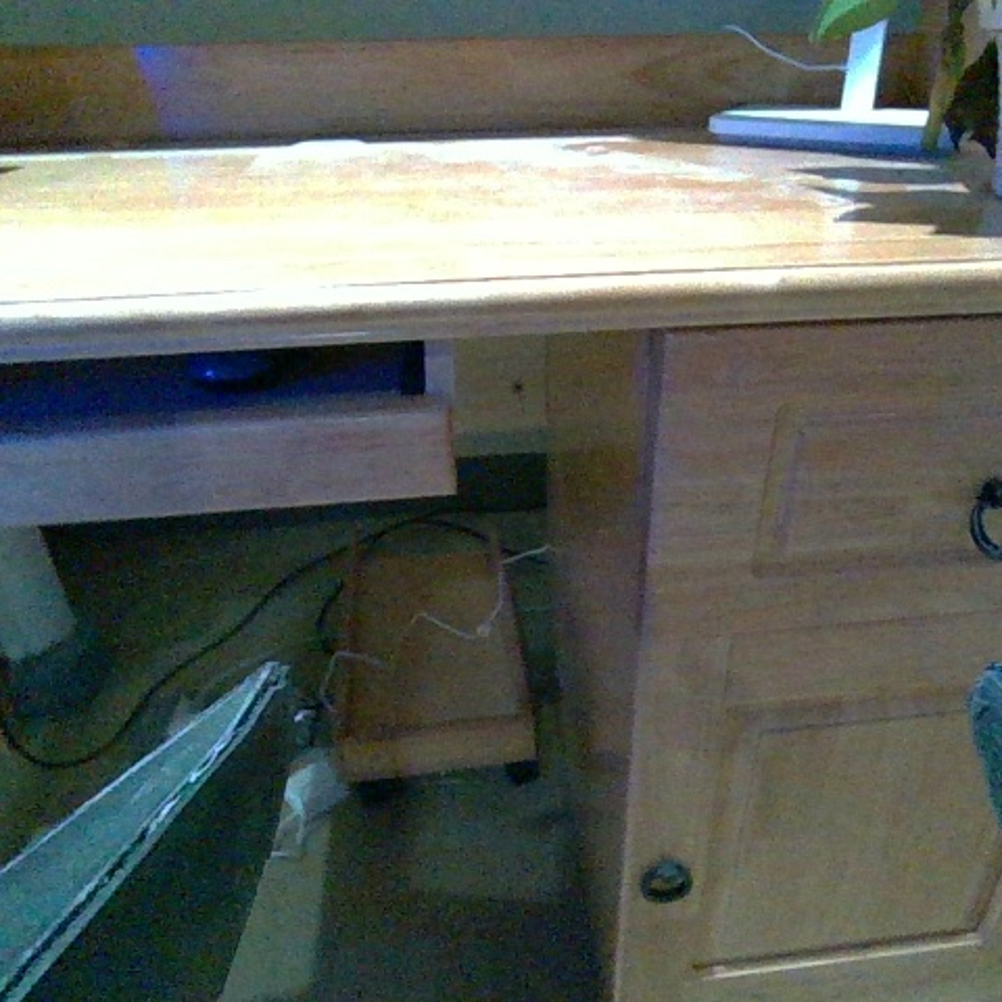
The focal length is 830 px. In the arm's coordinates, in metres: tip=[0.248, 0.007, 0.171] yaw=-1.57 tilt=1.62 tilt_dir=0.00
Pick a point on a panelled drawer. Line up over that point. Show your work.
Panelled drawer: at (894, 479)
Where the gripper would land: (621, 889)
Gap right in the image ≈ 0.172 m
Gap up in the image ≈ 0.333 m
Image right, in the arm's axes = (cos(yaw), sin(yaw)) = (cos(-1.57), sin(-1.57)) = (0.001, -1.000)
Image up, in the arm's axes = (-sin(yaw), cos(yaw)) = (1.000, 0.001)
Move = gap right × image right + gap up × image up = 0.172 × (0.001, -1.000) + 0.333 × (1.000, 0.001) = (0.333, -0.172) m
New position = tip + move = (0.248, 0.007) + (0.333, -0.172) = (0.581, -0.165) m
Distance to move = √(0.333² + (-0.172)²) = 0.375 m
Lined up already (within 0.02 m)? 0.375 ≥ 0.02, so no
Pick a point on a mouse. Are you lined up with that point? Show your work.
Mouse: at (234, 374)
Where the gripper would land: (621, 889)
Gap right in the image ≈ -0.163 m
Gap up in the image ≈ 0.298 m
Image right, in the arm's axes = (cos(yaw), sin(yaw)) = (cos(-1.57), sin(-1.57)) = (0.001, -1.000)
Image up, in the arm's axes = (-sin(yaw), cos(yaw)) = (1.000, 0.001)
Move = gap right × image right + gap up × image up = -0.163 × (0.001, -1.000) + 0.298 × (1.000, 0.001) = (0.298, 0.163) m
New position = tip + move = (0.248, 0.007) + (0.298, 0.163) = (0.546, 0.170) m
Distance to move = √(0.298² + 0.163²) = 0.340 m
Lined up (within 0.02 m)? 0.340 ≥ 0.02, so no
